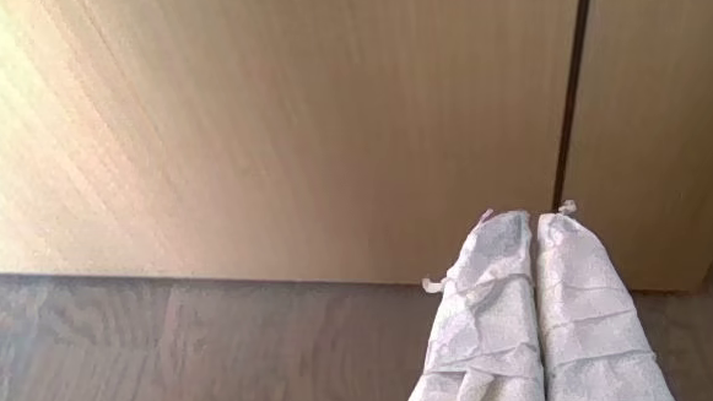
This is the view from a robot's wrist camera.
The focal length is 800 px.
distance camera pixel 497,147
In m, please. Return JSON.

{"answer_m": 0.610}

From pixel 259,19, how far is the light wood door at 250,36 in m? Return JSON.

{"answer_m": 0.017}

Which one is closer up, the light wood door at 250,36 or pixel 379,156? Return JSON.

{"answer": "light wood door at 250,36"}

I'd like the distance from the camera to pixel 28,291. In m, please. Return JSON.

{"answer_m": 0.889}

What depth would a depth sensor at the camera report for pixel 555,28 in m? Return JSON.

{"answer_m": 0.501}

